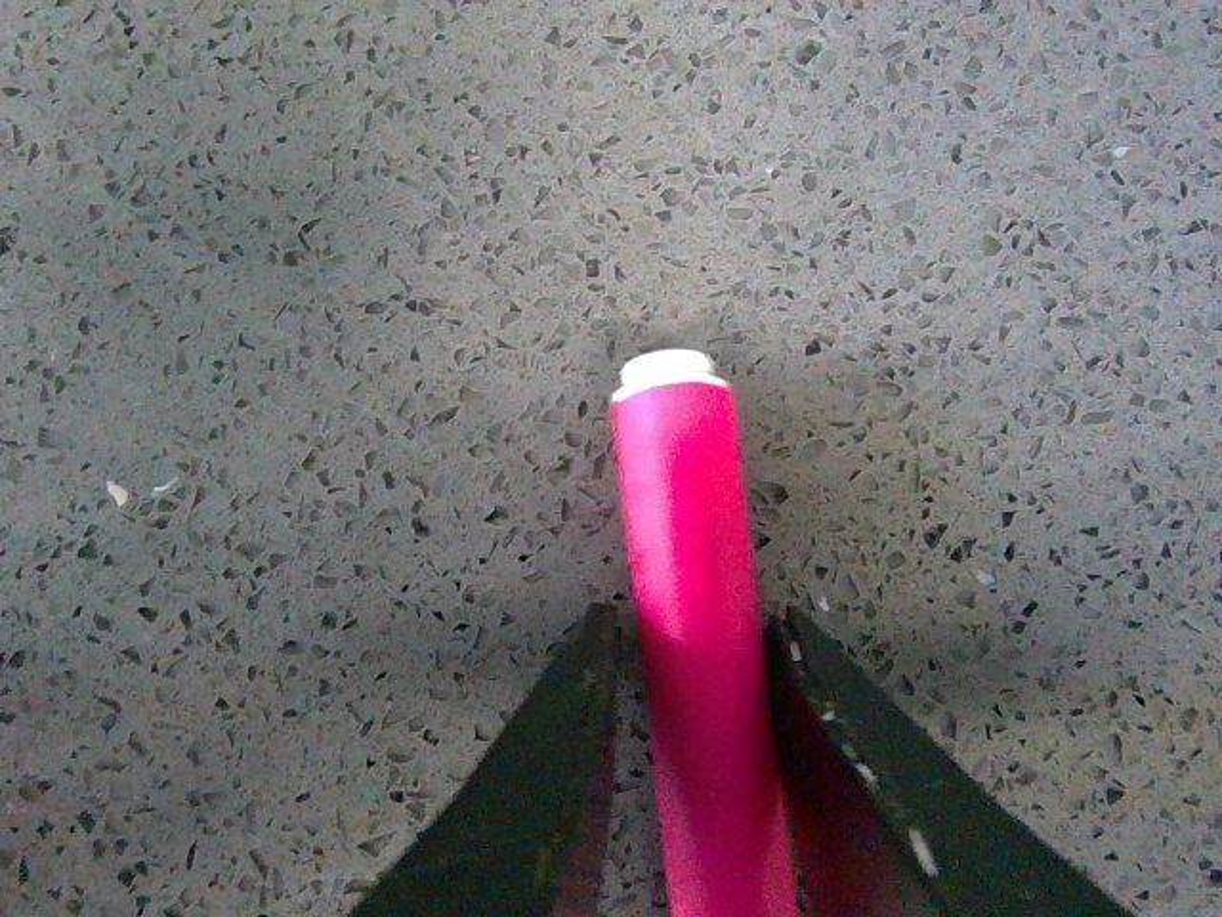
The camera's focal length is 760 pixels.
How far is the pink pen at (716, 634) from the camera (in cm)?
8.9
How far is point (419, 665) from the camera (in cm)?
10.3
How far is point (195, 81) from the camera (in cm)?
10.9
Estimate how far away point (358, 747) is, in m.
0.102
